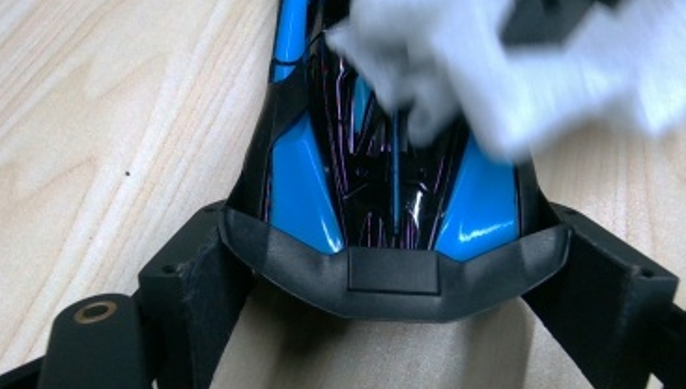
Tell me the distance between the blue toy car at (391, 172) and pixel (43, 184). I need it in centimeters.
10.4 centimeters
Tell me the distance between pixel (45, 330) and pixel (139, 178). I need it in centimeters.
4.5 centimeters
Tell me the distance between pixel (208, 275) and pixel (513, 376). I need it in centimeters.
7.6 centimeters
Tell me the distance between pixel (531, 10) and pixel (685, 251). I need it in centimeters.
8.7 centimeters
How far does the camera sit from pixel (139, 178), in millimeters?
118 millimeters
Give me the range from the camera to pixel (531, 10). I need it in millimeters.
70 millimeters
